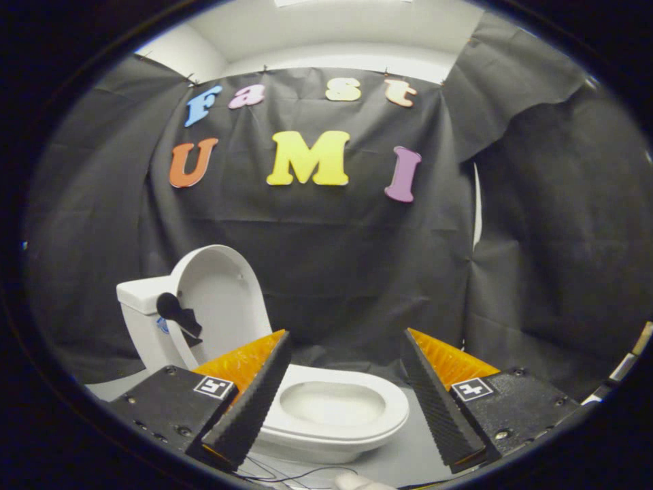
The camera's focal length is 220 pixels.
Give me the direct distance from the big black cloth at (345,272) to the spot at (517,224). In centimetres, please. It comes to 81.7 cm.
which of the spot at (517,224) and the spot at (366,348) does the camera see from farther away It's the spot at (366,348).
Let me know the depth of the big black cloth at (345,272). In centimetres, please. 107.0 cm or so.
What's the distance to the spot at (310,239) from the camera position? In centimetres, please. The camera is 105.1 cm from the spot at (310,239).
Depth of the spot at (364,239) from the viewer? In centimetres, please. The camera is 104.9 cm from the spot at (364,239).
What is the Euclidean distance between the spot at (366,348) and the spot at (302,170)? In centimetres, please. Estimated: 112.7 cm.
